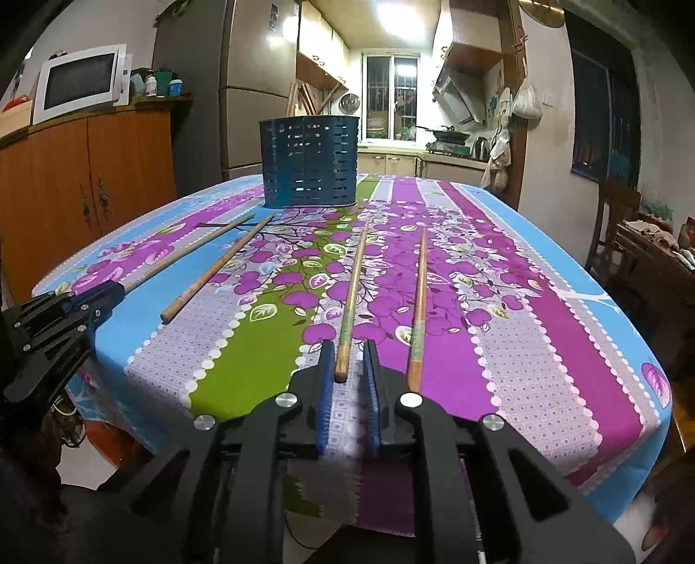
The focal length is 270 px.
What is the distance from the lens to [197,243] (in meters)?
0.27

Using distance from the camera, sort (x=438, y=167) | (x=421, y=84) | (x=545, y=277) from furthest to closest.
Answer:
(x=421, y=84)
(x=438, y=167)
(x=545, y=277)

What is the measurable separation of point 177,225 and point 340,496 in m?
0.41

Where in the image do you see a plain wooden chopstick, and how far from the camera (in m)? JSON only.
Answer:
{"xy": [215, 268], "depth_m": 0.210}

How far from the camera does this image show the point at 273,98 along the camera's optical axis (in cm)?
102.6

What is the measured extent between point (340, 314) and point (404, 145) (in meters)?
3.68

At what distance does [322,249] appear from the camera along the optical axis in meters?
0.25

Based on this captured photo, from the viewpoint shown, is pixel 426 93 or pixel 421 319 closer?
pixel 421 319

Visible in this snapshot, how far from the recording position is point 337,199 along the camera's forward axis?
15.26 inches

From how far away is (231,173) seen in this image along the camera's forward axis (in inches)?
36.70

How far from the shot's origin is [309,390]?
82 millimetres

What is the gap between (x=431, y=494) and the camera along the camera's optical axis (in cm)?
4.0

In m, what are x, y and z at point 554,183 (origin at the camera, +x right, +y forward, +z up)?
(1.247, 1.168, 0.628)

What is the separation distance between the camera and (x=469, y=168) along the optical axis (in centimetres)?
151.7

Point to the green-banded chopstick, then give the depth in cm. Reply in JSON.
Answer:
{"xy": [352, 295], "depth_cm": 17.7}

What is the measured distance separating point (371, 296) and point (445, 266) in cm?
8.6

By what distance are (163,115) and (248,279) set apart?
3.622ft

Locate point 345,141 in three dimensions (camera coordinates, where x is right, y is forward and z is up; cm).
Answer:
(-0.6, 34.3, 20.9)

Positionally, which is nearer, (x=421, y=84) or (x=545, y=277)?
(x=545, y=277)
